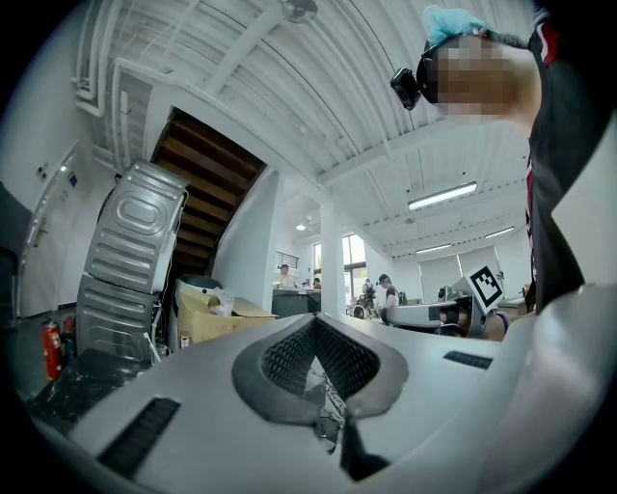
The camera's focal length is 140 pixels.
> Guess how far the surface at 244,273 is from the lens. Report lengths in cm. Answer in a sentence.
The surface at 244,273 lies at roughly 148.1 cm from the camera.
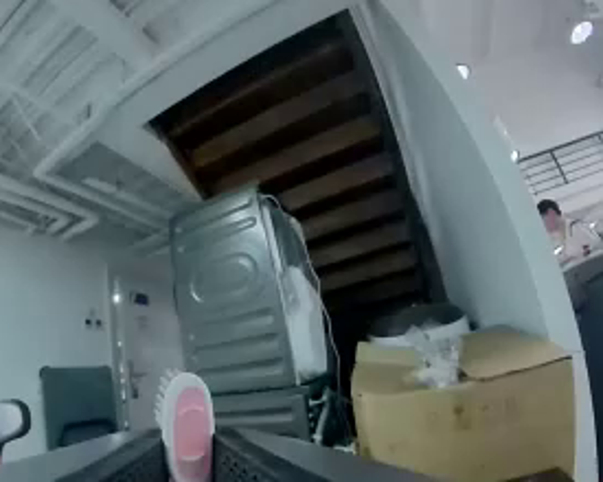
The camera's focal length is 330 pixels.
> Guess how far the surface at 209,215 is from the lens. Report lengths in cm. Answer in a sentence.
The surface at 209,215 lies at roughly 140.3 cm from the camera.
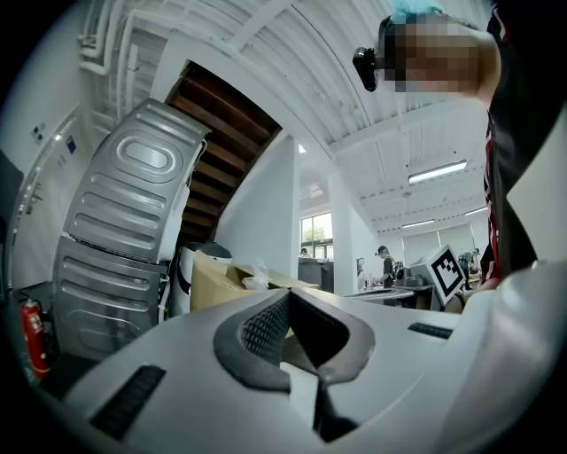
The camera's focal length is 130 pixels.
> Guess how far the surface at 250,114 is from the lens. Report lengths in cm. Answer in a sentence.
The surface at 250,114 lies at roughly 122.1 cm from the camera.
